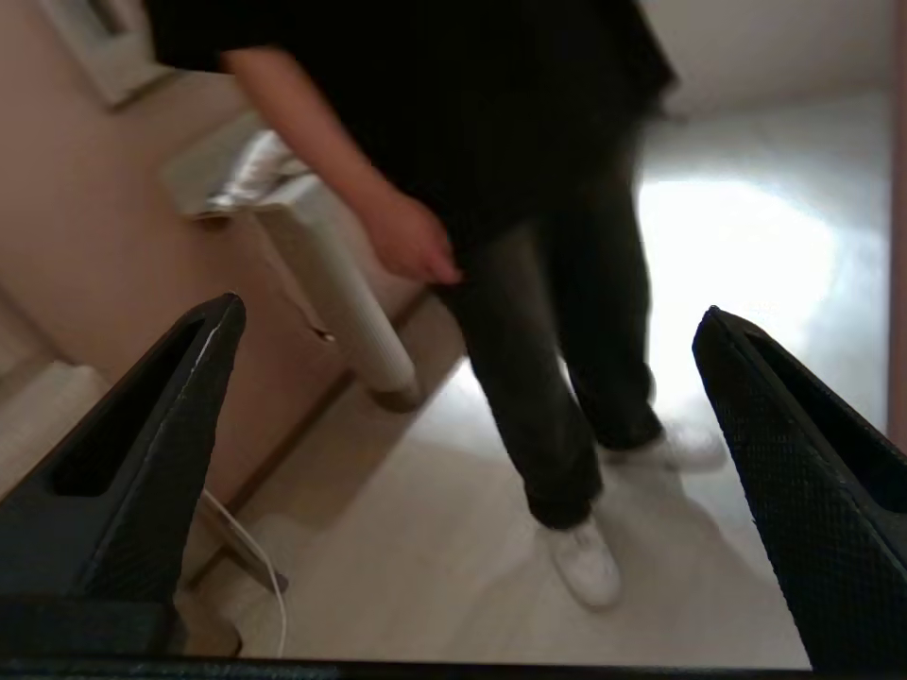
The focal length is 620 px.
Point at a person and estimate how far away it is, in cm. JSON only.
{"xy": [512, 190], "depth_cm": 77.9}
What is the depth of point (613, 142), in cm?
80.3
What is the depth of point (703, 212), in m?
2.025
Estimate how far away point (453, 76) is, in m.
0.711
